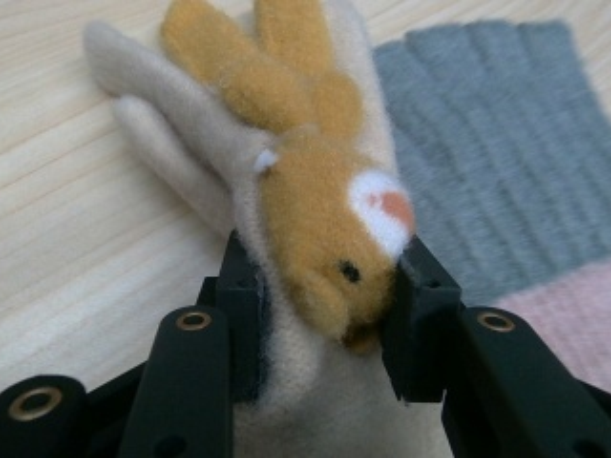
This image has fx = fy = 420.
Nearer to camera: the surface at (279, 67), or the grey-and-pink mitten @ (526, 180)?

surface at (279, 67)

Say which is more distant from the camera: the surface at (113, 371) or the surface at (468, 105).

surface at (468, 105)

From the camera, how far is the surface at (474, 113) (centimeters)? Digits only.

15

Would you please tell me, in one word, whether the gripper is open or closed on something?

Closed

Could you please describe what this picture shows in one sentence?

A black two-jawed gripper holds a beige fabric glove with a small golden-brown plush animal on it, above a light wooden surface where a grey and pink knitted item also lies.

